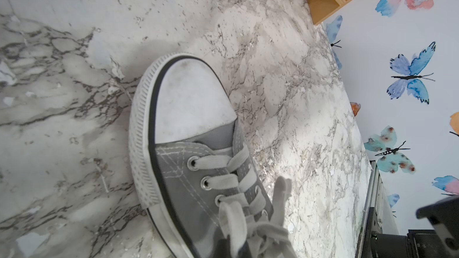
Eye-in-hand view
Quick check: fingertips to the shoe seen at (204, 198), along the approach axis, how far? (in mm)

39 mm

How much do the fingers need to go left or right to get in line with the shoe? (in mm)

17 mm to the left

